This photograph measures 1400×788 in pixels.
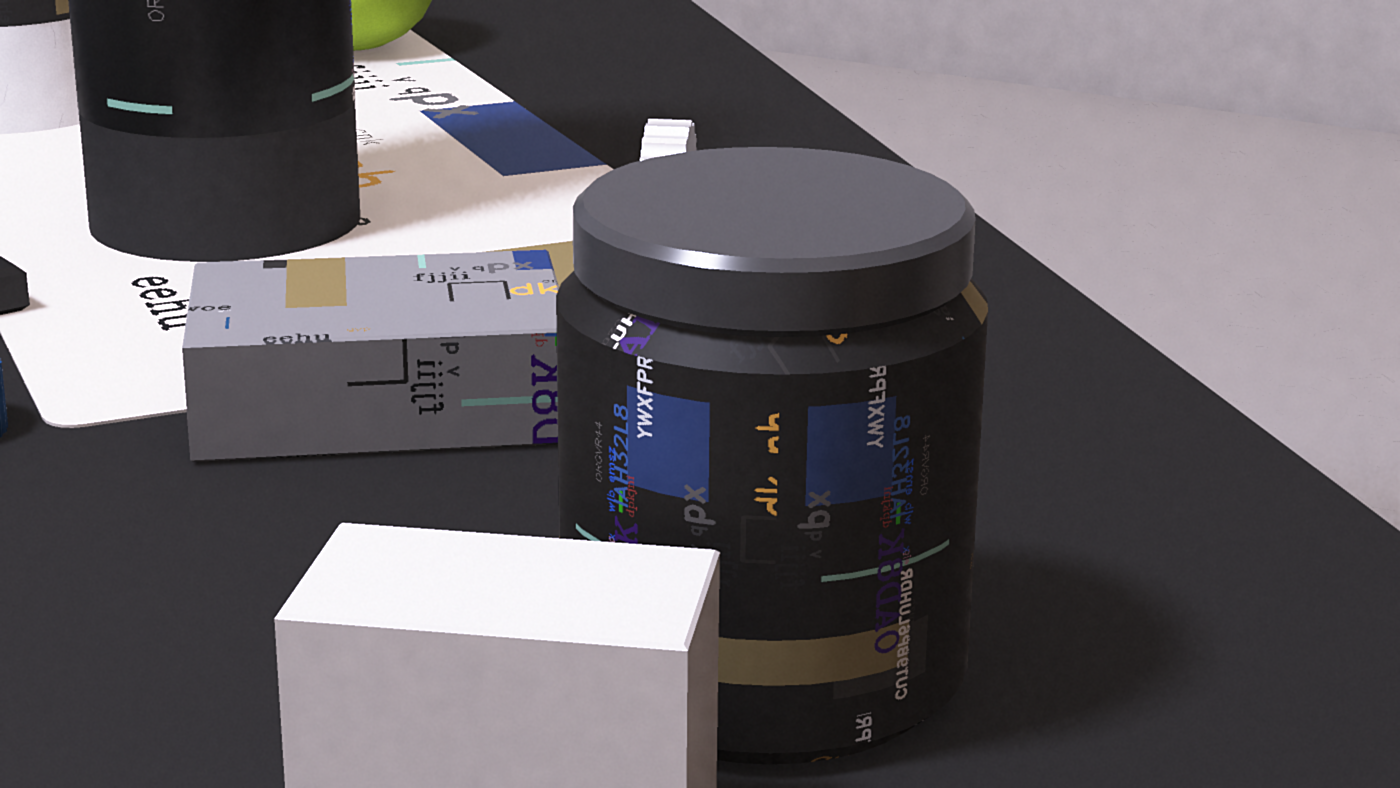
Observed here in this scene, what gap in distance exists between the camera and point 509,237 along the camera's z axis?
76.3 cm

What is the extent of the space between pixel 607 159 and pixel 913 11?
3754mm

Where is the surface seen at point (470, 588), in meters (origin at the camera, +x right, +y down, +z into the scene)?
(-0.039, 0.033, 0.406)

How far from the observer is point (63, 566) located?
0.54 m

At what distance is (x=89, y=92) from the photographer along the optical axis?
0.73 metres

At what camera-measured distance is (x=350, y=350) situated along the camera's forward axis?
1.918ft

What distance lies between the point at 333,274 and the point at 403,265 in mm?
19

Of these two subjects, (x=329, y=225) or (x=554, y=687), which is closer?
(x=554, y=687)

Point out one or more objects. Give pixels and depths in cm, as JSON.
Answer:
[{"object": "jar", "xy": [786, 424], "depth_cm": 42.5}]

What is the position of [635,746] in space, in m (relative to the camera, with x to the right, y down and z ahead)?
(-0.011, 0.059, 0.395)

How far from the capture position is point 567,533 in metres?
0.46

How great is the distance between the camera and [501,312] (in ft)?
1.98

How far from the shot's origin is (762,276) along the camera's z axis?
41.8 cm

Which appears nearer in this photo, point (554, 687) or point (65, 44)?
point (554, 687)

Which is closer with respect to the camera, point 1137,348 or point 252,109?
point 1137,348

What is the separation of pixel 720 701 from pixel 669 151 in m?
0.29

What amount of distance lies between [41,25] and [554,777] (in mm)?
551

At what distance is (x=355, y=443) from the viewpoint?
594 millimetres
